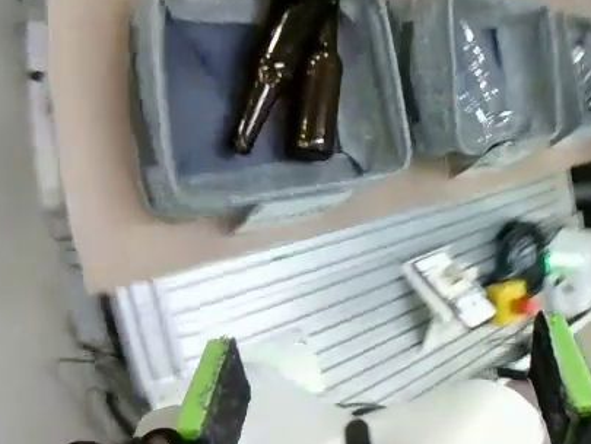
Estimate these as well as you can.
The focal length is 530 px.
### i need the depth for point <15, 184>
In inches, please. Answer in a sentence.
Point <15, 184> appears at a camera distance of 43.8in.

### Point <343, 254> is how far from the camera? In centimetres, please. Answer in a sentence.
Looking through the camera, point <343, 254> is about 78.6cm away.

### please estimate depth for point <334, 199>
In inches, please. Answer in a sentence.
The range from the camera to point <334, 199> is 21.6in.

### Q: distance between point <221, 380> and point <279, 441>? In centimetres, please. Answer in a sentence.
The Euclidean distance from point <221, 380> to point <279, 441> measures 43.3cm.

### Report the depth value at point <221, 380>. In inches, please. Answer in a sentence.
Point <221, 380> sits 4.8in from the camera.

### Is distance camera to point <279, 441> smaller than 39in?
Yes

